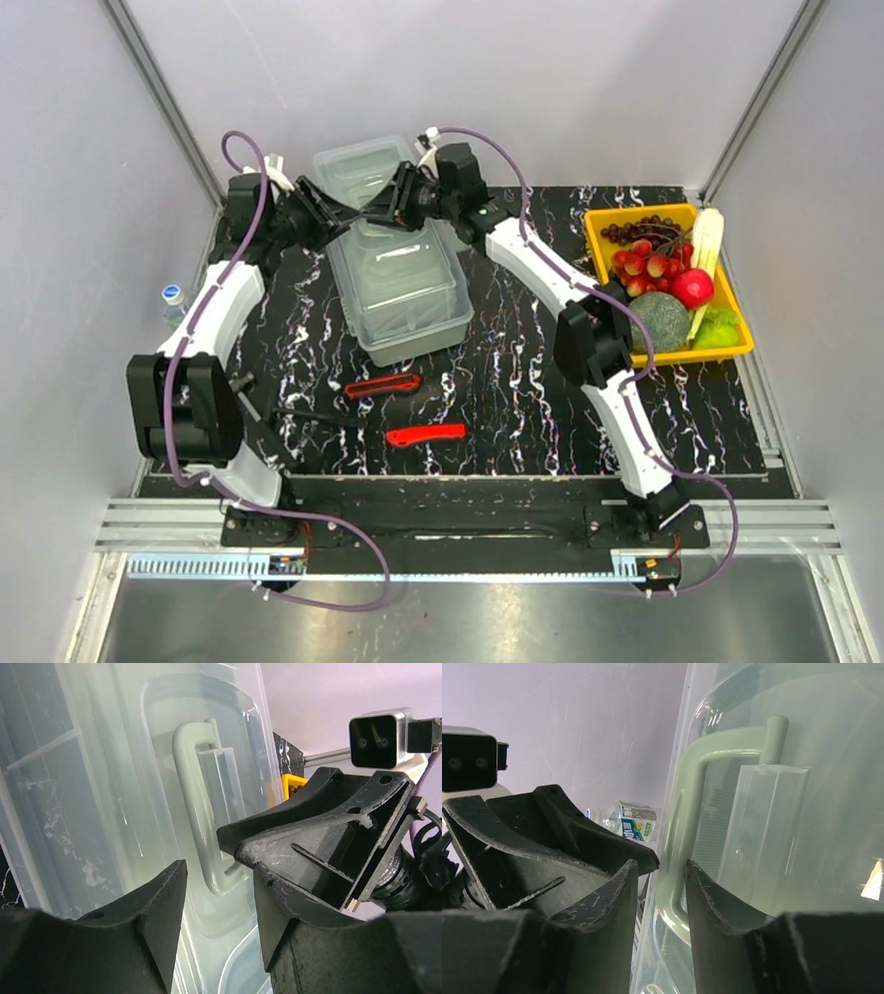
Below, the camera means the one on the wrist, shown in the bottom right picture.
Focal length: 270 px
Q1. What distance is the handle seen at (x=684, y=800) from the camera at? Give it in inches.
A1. 6.2

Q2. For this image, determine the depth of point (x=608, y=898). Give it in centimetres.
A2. 9.0

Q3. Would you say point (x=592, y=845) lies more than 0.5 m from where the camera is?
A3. no

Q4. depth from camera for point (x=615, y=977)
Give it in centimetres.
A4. 7.8

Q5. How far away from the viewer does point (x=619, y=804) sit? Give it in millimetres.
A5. 483

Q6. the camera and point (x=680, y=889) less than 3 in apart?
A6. no

